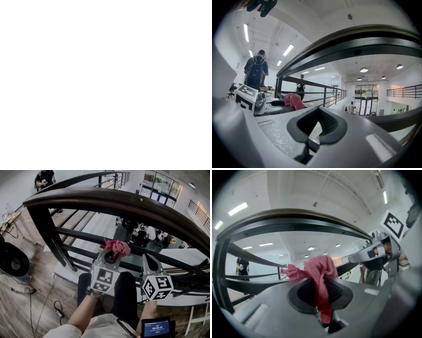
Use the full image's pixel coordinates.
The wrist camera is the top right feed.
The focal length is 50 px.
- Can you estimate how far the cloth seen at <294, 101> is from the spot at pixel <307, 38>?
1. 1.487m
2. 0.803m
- 1.
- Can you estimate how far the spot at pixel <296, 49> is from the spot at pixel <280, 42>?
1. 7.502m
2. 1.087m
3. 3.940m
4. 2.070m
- 2.
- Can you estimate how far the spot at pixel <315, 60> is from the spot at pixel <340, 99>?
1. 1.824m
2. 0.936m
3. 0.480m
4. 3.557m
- 4.
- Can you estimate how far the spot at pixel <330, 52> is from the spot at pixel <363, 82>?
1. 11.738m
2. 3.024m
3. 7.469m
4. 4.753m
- 3.
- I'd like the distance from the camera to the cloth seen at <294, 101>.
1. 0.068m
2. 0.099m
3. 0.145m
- 3.
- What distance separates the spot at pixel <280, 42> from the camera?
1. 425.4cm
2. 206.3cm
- 2.
